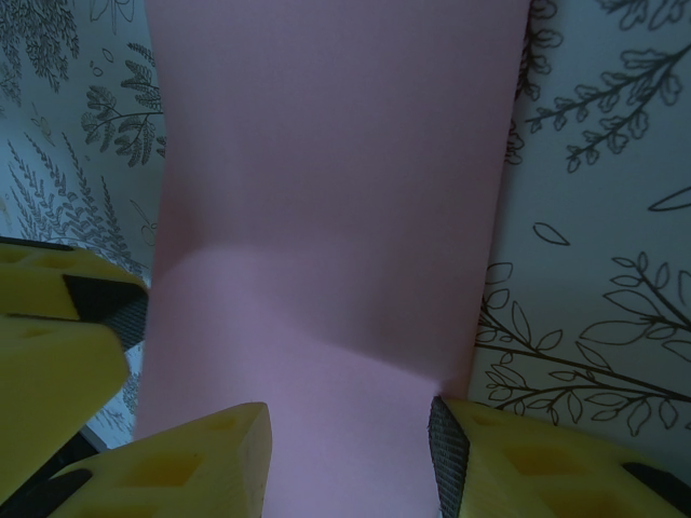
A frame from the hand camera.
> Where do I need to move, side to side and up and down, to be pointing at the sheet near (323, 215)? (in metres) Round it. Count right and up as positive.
-0.01, 0.04
